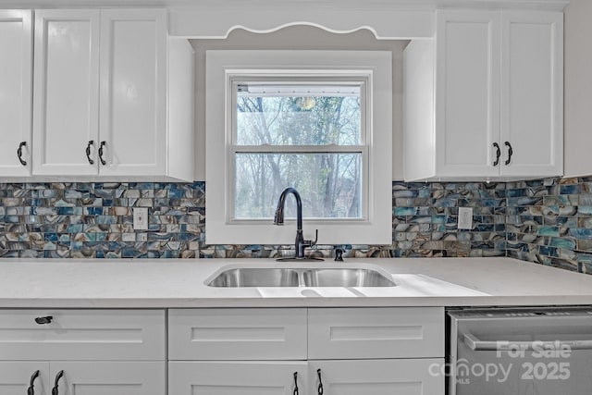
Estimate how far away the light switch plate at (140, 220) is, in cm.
203.7
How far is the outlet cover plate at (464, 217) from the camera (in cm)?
207.0
